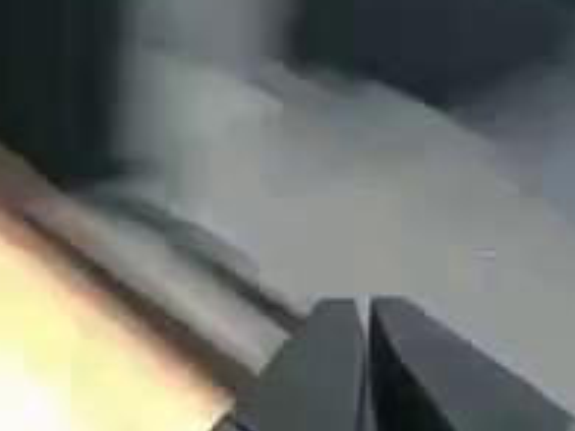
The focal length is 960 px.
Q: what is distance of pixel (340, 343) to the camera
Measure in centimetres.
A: 9 centimetres
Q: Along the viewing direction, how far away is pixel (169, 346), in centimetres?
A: 57 centimetres
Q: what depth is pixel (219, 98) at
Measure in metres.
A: 2.90 metres
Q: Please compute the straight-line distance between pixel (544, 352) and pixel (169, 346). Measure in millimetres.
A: 1608 millimetres
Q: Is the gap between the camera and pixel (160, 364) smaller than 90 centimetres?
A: yes
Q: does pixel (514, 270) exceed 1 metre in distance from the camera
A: yes
